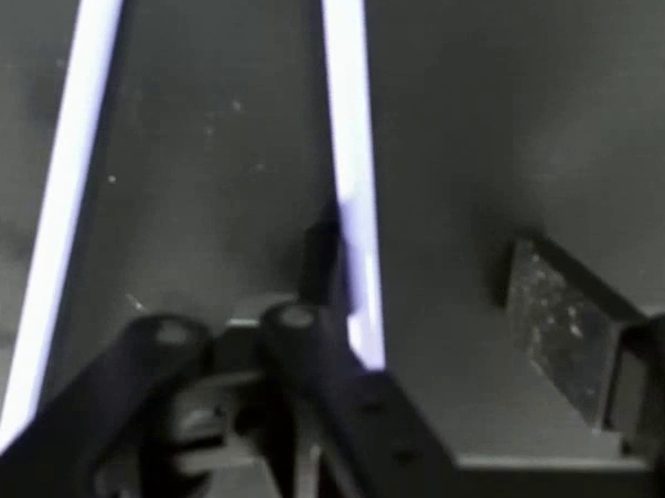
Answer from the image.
**How do point (431, 164) and point (164, 349) compare, which is closer to the camera?**
point (164, 349)

**Please report the distance between the lens and point (186, 108).**
15.3 centimetres

**Work out which of point (142, 443) and point (203, 289) is closer to the camera.**
point (142, 443)

**Tell me the distance between point (587, 452) and point (431, 164).**
7.2 centimetres

**Tell me how far into the scene point (184, 497) sits, measured from the camera.**
9.7 centimetres

